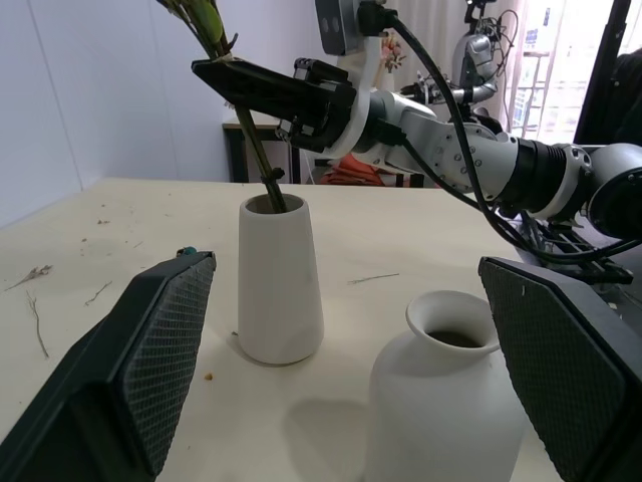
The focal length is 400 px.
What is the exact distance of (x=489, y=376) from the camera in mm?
176

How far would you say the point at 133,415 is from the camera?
0.199 ft

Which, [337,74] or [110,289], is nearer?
[337,74]

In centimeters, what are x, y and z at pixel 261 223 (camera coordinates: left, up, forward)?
(4.4, 1.5, 29.6)

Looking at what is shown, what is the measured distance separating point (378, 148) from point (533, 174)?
12.5 cm

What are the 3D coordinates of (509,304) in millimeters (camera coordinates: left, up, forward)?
(-42, -14, 89)

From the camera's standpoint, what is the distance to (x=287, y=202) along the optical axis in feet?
1.08

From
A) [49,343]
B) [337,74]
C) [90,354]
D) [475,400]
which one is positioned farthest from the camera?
[49,343]

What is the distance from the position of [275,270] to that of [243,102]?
0.410 feet

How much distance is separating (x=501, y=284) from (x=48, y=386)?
0.09m

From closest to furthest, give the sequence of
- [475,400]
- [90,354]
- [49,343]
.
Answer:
[90,354]
[475,400]
[49,343]

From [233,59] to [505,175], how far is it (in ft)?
0.73

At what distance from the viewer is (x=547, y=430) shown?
0.07 m

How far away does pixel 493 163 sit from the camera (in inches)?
12.40

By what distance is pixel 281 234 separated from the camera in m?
0.30

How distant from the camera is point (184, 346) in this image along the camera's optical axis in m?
0.08

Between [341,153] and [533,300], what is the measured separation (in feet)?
0.76

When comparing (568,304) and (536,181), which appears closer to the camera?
(568,304)

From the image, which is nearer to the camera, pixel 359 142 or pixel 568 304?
pixel 568 304

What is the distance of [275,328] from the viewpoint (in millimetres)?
332

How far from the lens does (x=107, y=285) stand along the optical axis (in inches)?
19.17

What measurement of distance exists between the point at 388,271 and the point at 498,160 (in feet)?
0.73

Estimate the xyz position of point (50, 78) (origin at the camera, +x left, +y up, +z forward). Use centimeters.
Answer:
(48.8, 29.9, 70.8)
